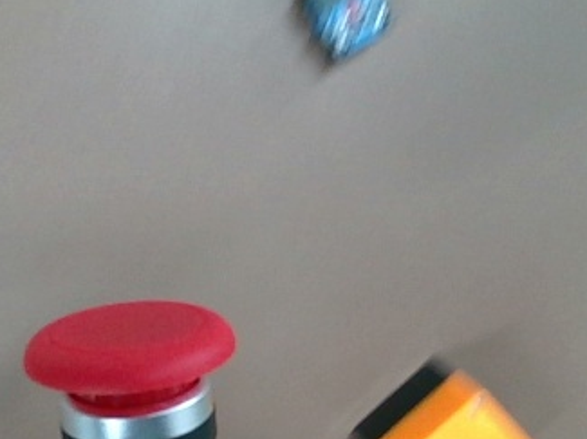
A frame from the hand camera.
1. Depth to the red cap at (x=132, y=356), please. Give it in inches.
5.0 inches.
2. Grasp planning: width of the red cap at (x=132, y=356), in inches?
1.5 inches.
